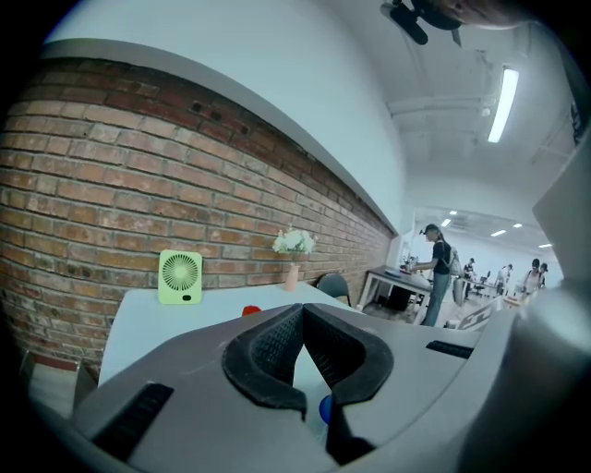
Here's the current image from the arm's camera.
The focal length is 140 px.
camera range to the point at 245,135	443mm
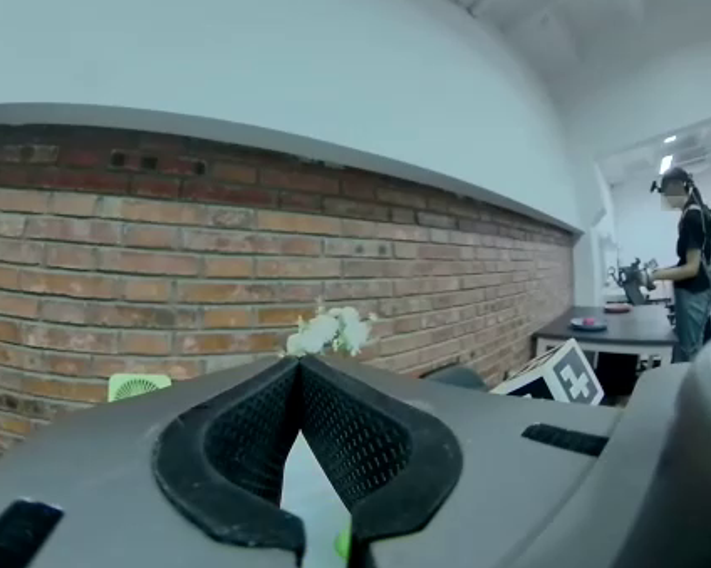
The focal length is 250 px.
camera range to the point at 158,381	424mm
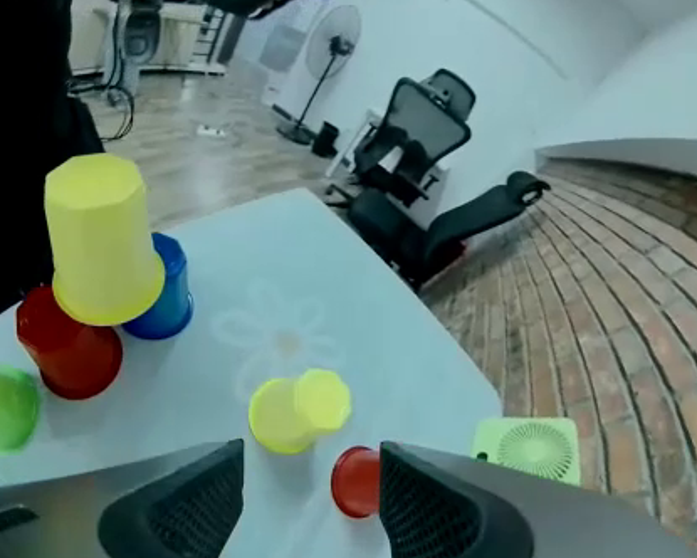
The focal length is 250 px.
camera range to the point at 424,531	53mm
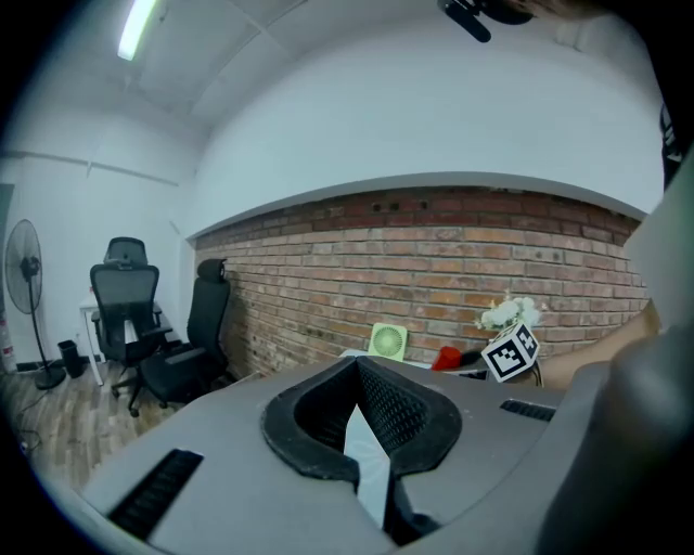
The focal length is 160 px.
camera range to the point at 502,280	462mm
